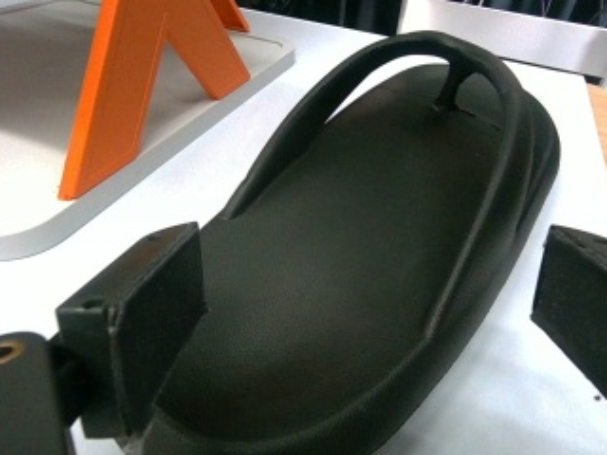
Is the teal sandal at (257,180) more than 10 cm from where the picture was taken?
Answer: Teal sandal not found
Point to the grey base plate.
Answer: (40,162)
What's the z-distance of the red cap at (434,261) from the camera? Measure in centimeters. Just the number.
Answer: Red cap not found
